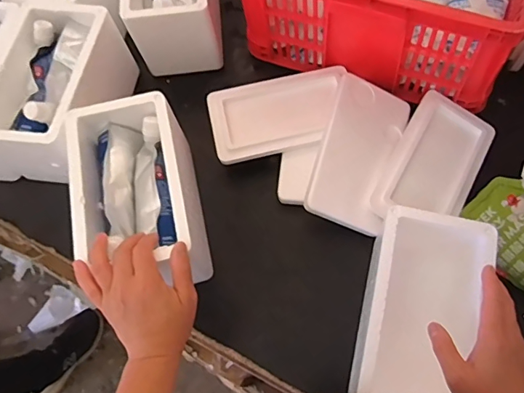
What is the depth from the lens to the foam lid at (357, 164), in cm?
63.7
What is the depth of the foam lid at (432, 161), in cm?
64.5
